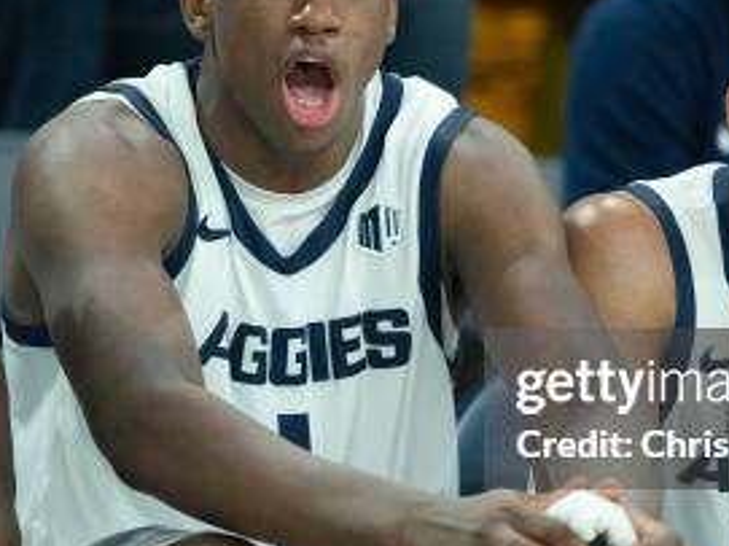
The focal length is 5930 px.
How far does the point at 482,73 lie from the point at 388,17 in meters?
4.56

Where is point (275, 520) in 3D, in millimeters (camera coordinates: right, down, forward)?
(-114, 317, 7583)

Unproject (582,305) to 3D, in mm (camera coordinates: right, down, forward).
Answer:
(307, 45, 8353)

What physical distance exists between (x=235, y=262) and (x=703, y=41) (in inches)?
94.4

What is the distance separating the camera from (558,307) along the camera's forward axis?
8299 millimetres

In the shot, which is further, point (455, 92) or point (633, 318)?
point (455, 92)

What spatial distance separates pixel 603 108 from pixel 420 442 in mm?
2146

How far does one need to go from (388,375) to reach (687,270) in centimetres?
46

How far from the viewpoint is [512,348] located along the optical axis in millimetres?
8306

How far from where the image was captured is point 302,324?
337 inches

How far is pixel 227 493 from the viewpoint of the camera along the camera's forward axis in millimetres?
7653

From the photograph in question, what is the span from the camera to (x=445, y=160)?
8695mm

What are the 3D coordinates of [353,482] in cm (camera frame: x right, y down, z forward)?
(-1, 27, 755)

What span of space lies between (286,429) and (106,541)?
1.39 feet

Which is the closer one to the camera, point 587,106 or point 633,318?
point 633,318

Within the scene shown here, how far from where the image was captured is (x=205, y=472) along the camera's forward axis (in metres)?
7.68

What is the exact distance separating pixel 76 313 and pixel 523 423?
69 centimetres

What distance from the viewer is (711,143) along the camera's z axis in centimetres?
1073

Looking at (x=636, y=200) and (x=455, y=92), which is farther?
(x=455, y=92)

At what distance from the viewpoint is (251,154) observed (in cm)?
864

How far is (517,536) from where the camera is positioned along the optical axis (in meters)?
7.14
